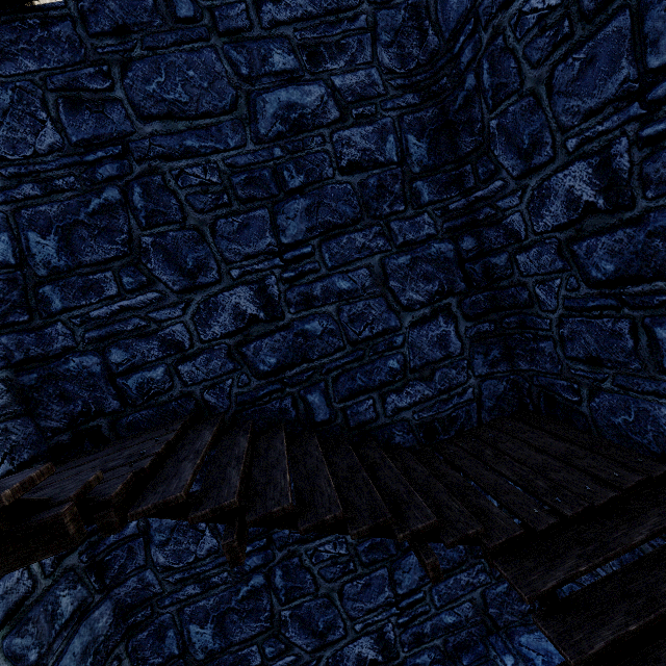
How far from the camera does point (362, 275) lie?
4.38 m

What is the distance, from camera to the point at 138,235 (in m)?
3.89

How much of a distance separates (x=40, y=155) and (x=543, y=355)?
250 inches

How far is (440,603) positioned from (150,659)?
12.7 ft

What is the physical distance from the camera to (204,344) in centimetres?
408

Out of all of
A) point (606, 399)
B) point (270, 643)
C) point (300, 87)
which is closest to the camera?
point (606, 399)

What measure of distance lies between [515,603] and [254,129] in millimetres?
7623

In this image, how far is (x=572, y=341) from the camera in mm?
3740

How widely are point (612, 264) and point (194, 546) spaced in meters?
5.54

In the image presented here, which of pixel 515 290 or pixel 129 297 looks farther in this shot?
pixel 515 290

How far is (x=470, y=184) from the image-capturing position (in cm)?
437

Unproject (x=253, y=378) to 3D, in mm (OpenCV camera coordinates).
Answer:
(-1004, 571, 4199)

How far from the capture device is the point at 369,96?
4.29 m

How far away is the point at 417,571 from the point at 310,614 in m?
1.58

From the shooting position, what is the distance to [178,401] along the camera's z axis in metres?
4.06

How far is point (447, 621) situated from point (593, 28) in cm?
698

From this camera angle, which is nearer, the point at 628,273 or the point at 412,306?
the point at 628,273

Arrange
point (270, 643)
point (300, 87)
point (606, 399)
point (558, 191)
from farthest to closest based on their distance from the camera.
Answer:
point (270, 643), point (300, 87), point (606, 399), point (558, 191)

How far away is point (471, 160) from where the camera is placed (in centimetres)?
426

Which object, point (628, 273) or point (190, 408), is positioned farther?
point (190, 408)

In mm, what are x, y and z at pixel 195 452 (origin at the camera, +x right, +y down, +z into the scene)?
(-1220, 1054, 2945)

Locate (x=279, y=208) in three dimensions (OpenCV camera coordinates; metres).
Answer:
(-0.67, -1.55, 4.16)

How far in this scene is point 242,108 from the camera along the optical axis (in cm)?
402
